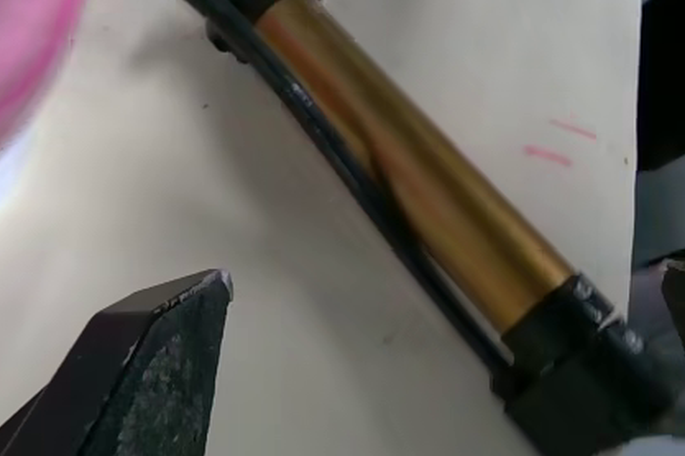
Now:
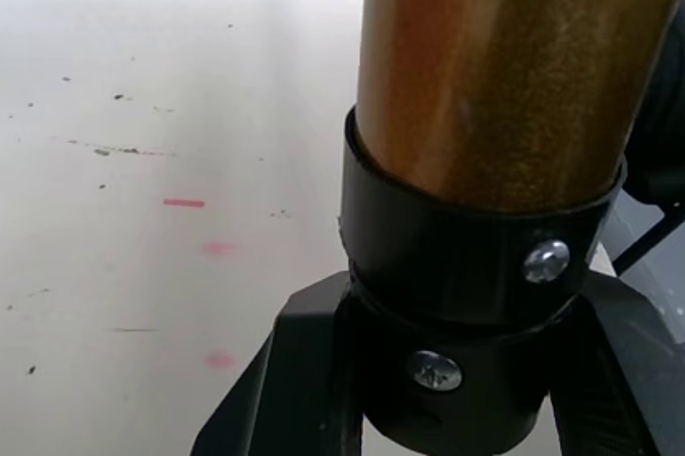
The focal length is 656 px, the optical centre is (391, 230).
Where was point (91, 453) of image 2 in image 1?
[216, 166]
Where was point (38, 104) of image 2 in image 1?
out of view
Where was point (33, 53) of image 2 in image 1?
out of view
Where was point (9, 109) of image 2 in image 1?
out of view
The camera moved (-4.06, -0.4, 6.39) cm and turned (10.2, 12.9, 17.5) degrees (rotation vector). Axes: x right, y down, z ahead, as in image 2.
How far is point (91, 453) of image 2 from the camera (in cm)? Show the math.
In image 1: (216, 166)
Lens distortion: small
With the camera's turn undone = (216, 166) rotated by (-10.2, -12.9, -17.5) degrees = (51, 367)
Parallax in y = 367 − 453 = -86 px
Pixels from centre = 367 − 230 = 137 px
Depth = (focal length × move down − pixels from centre × move ahead) / parallax = (656 × (-0.4) − 137 × 6.39) / (-86) = (-262.4 − 875.43) / (-86) = -1137.83 / (-86) = 13.2 cm
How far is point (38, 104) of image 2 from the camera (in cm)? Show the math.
In image 1: out of view, so can't triangulate
Depth ≈ 19.6 cm
